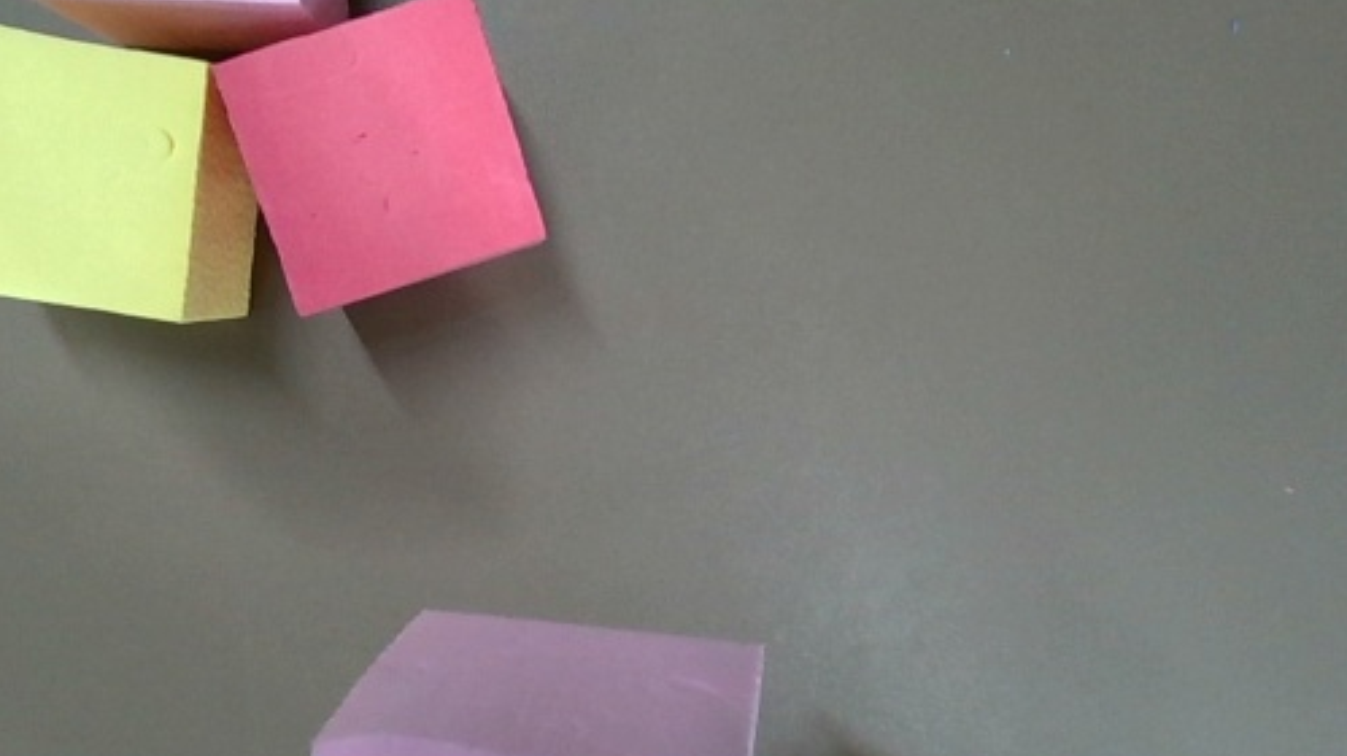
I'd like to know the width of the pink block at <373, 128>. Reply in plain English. To fit around the pink block at <373, 128>, the fingers should spread 6.1 centimetres.
